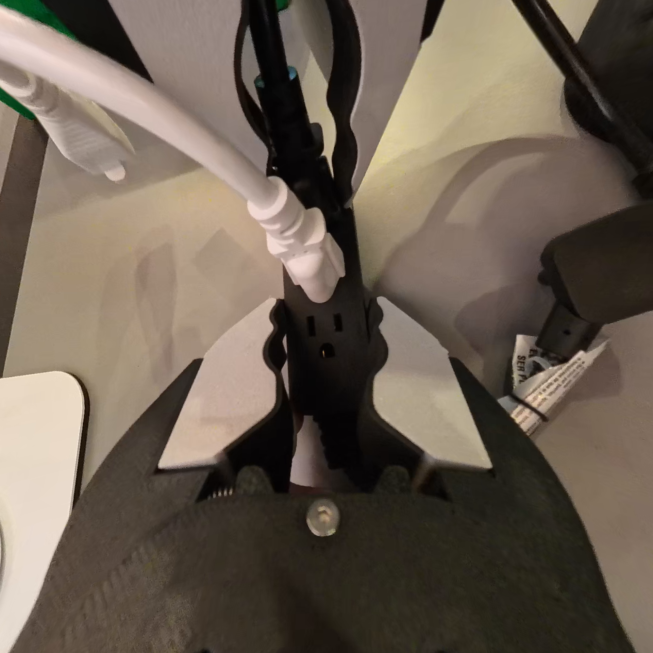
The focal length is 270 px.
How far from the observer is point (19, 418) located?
0.597ft

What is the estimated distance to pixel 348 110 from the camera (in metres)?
0.085

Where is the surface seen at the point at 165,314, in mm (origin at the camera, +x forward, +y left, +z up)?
(178, 105, 8)

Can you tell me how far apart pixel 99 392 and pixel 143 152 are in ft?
0.609

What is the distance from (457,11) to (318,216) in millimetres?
204

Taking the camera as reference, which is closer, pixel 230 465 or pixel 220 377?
pixel 230 465

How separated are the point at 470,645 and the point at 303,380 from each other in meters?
0.095

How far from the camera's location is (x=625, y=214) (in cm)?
9.1

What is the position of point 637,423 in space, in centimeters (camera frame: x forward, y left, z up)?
(11.2, -12.7, -4.0)

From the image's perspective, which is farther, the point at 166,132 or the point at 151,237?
the point at 151,237

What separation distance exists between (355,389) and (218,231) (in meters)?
0.140

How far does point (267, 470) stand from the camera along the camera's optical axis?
0.133 meters

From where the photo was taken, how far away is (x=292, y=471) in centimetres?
13.9

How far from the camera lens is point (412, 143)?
0.165 meters

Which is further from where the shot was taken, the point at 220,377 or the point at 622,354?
the point at 622,354

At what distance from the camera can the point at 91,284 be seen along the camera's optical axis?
0.199 meters

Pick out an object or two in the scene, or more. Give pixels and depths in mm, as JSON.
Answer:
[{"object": "black power adapter", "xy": [601, 275], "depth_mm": 92}, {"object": "black plug", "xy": [300, 148], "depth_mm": 97}, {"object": "paper tag", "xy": [536, 388], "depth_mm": 103}, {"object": "pale tabletop", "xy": [141, 282], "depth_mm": 189}, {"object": "white board", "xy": [38, 441], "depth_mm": 174}, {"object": "black power strip", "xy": [326, 352], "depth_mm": 129}]

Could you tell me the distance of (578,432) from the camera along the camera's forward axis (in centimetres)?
11.6
